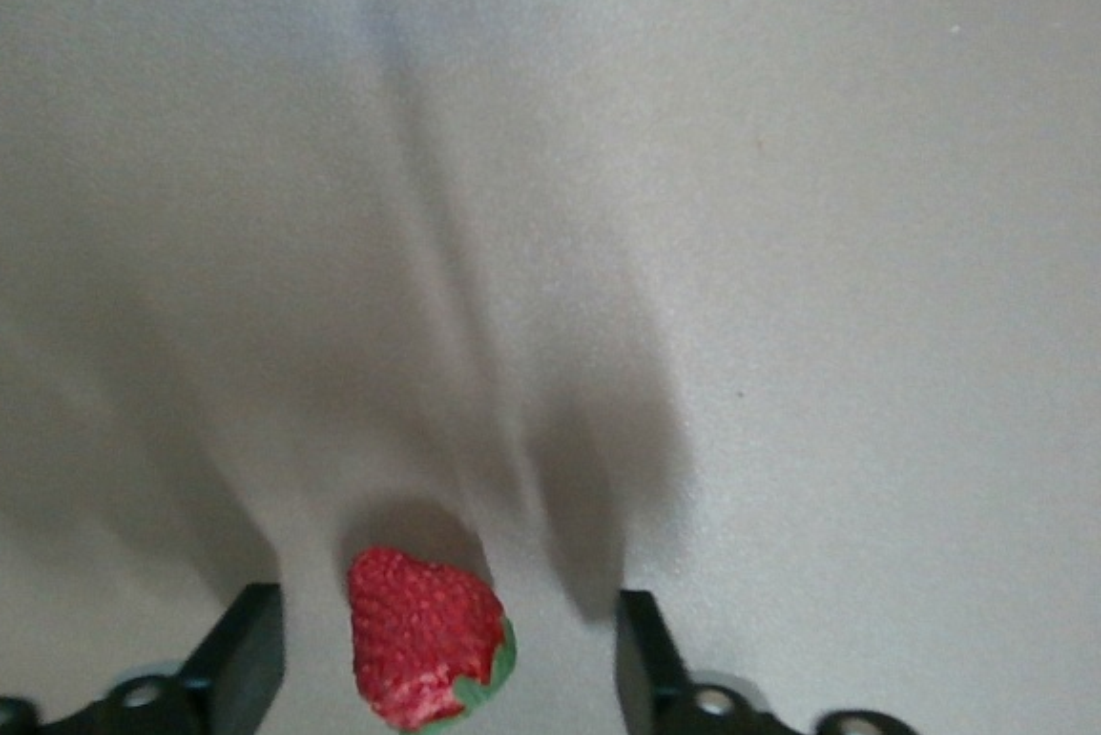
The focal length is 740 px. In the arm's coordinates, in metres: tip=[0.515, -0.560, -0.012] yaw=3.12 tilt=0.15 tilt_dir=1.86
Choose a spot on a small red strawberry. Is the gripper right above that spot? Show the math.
Small red strawberry: at (428, 625)
Going straight down, the gripper lands at: (450, 644)
Offset right in the picture ≈ -0.002 m
Offset up in the picture ≈ 0.022 m
Picture right, in the arm's axes = (cos(yaw), sin(yaw)) = (cos(3.12), sin(3.12)) = (-1.000, 0.022)
Picture up, in the arm's axes = (-sin(yaw), cos(yaw)) = (-0.022, -1.000)
Move = offset right · picture right + offset up · picture up = -0.002 · (-1.000, 0.022) + 0.022 · (-0.022, -1.000) = (0.002, -0.022) m
New position = tip + move = (0.515, -0.560) + (0.002, -0.022) = (0.517, -0.582) m
Length of the move = √(0.002² + (-0.022)²) = 0.022 m
Lined up (within 0.02 m)? 0.022 ≥ 0.02, so no
